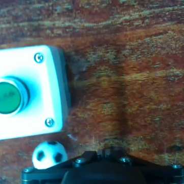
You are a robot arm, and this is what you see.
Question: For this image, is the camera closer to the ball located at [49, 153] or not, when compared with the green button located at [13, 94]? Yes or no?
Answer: No

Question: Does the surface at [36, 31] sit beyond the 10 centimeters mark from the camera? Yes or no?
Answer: Yes

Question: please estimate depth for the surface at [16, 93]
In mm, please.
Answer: Roughly 175 millimeters

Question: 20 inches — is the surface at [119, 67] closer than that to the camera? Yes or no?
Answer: Yes

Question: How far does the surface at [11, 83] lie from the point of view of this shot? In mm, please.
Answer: Roughly 175 millimeters

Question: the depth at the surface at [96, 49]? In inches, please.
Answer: Roughly 9.9 inches

